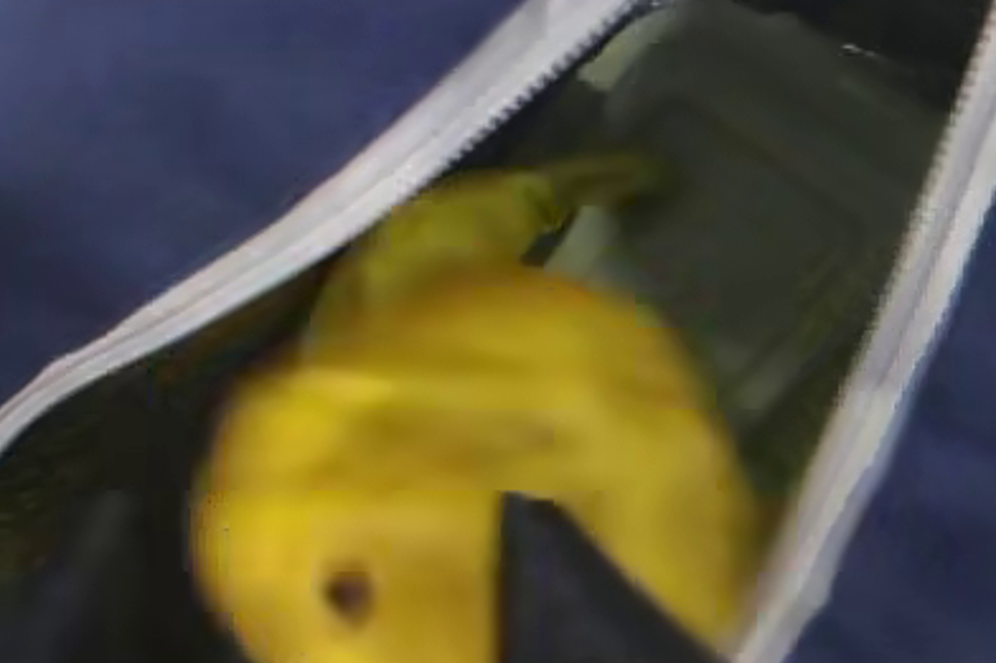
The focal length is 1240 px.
Q1. How far must I translate sideways so my jaws align with the pear at pixel (476, 524) (cm)?
A1. 2.6 cm to the right

Q2. Would the hand remain short of the pear at pixel (476, 524) following a 9 cm forward move along its axis? Answer yes or no.
A2. no

